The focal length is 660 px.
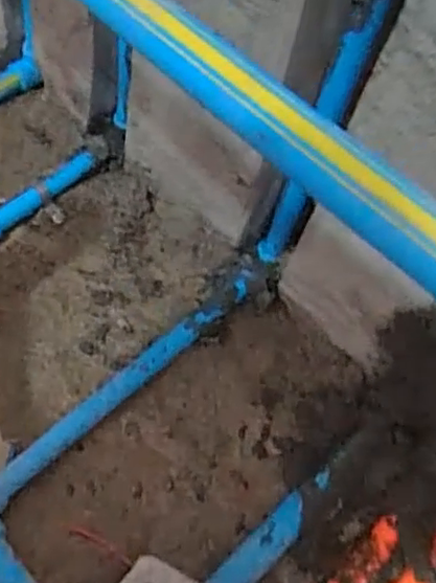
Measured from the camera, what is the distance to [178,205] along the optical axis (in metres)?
0.631

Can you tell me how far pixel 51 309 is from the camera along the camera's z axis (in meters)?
0.606

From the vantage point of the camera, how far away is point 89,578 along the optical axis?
1.682 ft

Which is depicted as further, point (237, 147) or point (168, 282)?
point (168, 282)

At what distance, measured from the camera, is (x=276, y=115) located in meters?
0.237

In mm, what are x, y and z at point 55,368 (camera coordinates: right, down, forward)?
(-147, 69, 587)

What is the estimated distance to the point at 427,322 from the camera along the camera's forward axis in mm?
488

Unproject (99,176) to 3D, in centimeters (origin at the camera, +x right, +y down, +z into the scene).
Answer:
(-12.4, -12.1, 67.3)

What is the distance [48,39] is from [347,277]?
0.371 meters

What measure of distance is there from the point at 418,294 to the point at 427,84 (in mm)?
161

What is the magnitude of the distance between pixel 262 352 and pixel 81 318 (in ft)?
0.560

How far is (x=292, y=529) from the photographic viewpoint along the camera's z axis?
1.730 feet

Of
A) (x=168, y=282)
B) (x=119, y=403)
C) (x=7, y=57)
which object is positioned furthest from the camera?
(x=7, y=57)

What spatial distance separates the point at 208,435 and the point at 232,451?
2.4 centimetres

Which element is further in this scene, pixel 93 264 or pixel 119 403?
pixel 93 264

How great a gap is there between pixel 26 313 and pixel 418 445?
0.355 m

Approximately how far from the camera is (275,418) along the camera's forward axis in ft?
1.942

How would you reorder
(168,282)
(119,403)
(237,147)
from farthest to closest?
(168,282) > (119,403) > (237,147)

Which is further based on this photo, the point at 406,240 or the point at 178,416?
the point at 178,416

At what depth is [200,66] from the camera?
0.250 meters

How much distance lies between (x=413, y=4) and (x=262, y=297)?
1.100 ft

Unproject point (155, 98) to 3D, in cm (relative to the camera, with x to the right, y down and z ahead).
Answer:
(-5.5, -17.0, 56.4)

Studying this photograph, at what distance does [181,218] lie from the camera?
2.084 feet
